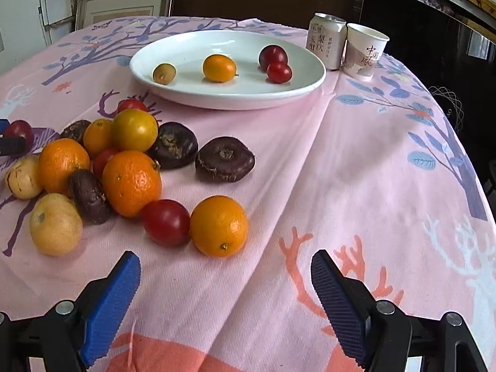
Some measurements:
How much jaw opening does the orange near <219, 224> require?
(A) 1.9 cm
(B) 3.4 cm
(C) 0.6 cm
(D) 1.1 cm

B

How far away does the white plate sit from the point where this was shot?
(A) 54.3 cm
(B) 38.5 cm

B

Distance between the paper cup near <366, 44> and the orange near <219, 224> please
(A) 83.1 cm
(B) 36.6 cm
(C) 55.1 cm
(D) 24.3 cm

B

